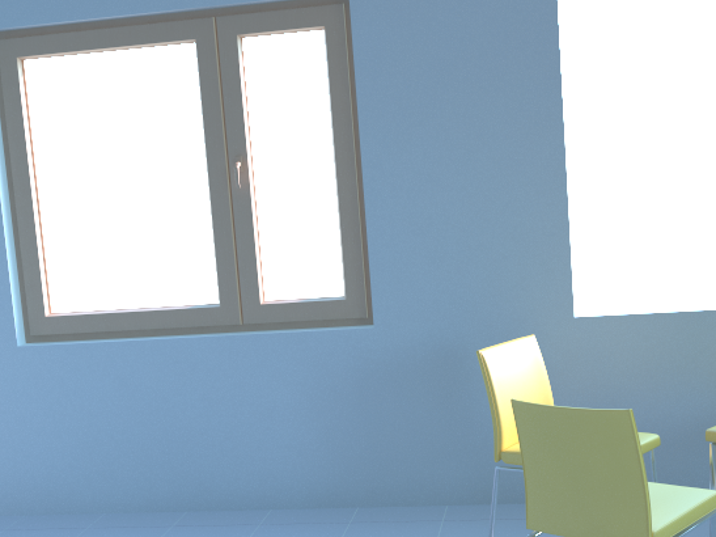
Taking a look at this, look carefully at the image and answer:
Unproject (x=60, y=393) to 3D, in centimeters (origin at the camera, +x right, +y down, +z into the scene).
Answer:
(-121, 51, 471)

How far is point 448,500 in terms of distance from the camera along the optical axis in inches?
177

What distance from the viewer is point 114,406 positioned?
4.67 m

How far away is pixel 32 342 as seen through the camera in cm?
478

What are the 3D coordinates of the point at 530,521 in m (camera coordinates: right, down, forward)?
(0.46, 0.68, 3.10)

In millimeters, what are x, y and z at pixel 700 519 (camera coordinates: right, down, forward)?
(920, 673, 3106)

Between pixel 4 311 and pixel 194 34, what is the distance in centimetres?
136

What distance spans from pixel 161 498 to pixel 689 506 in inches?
92.7

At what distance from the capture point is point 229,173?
4574mm

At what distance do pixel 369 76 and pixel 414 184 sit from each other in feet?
1.42

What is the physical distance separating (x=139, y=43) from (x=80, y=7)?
0.26m

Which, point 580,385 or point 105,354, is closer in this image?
point 580,385

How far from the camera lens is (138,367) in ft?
15.2

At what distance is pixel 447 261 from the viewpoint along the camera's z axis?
4397 mm

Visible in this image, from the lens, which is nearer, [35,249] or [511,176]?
[511,176]

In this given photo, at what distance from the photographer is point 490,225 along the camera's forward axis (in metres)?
4.36

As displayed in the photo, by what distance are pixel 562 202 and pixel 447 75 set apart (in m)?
0.63

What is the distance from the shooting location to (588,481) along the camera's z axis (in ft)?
9.66

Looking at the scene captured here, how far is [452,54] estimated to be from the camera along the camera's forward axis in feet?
14.2

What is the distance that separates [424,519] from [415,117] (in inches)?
59.3
